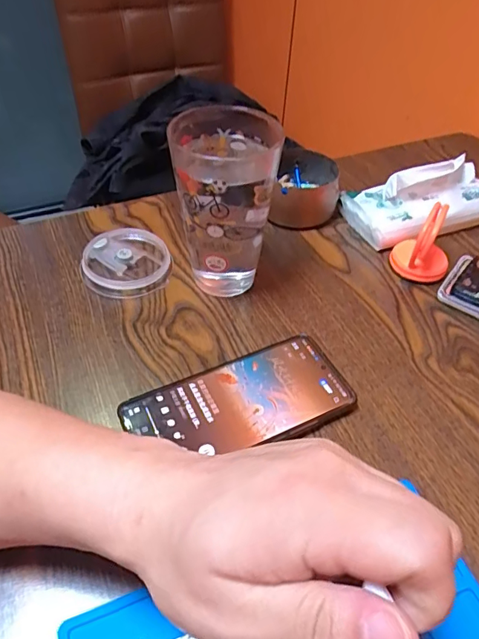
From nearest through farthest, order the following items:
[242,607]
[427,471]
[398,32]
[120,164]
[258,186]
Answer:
[242,607] < [427,471] < [258,186] < [120,164] < [398,32]

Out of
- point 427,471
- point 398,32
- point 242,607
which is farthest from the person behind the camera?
point 398,32

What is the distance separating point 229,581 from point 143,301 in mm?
304

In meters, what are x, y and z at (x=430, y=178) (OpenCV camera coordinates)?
(0.198, -0.146, 0.497)

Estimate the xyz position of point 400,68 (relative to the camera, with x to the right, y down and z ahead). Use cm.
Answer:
(42.8, -66.9, 127.9)

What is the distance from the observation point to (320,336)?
1.350 feet

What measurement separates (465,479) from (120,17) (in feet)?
3.955

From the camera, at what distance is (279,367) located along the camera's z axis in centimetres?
37.4

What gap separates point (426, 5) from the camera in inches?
46.42

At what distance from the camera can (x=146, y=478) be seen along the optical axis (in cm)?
21.2

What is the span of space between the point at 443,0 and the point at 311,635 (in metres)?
1.431

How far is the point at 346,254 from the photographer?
495 millimetres

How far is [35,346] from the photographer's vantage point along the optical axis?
0.396 metres

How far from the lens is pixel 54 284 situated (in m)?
0.450

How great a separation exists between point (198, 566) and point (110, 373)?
23.1 cm

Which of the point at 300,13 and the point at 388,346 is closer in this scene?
the point at 388,346

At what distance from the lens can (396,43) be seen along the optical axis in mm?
1234

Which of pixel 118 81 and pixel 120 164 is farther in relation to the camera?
pixel 118 81

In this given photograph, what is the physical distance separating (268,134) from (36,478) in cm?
30.6

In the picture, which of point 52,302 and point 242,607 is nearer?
point 242,607

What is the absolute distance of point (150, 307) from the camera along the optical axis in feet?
1.413

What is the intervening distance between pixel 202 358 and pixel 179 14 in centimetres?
115.2

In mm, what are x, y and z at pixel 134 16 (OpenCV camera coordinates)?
(-251, -724, 1145)
